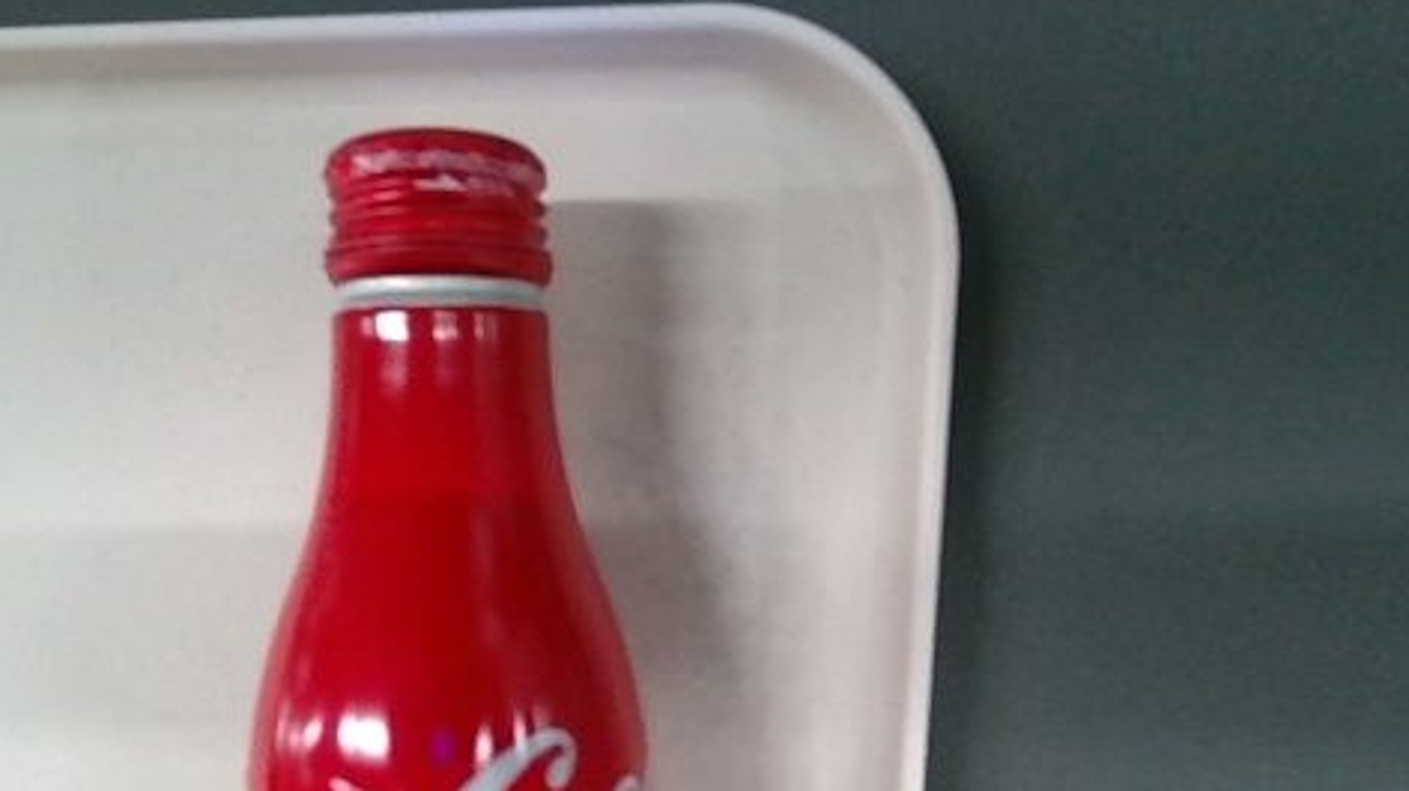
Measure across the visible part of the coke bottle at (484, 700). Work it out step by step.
Real size: about 4.5 cm
Edges: (261, 705), (635, 697)
Size in pixels = sqrt((635 - 261)^2 + (705 - 697)^2) = 374 px
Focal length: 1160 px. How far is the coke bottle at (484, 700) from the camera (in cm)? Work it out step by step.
Distance = focal length * real size / size in pixels = 1160 * 4.5 / 374 = 14.0 cm
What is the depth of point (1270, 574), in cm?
16.4
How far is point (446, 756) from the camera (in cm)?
12.9
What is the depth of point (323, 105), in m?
0.18
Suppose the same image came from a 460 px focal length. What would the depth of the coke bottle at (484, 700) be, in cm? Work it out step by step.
Distance = focal length * real size / size in pixels = 460 * 4.5 / 374 = 5.5 cm
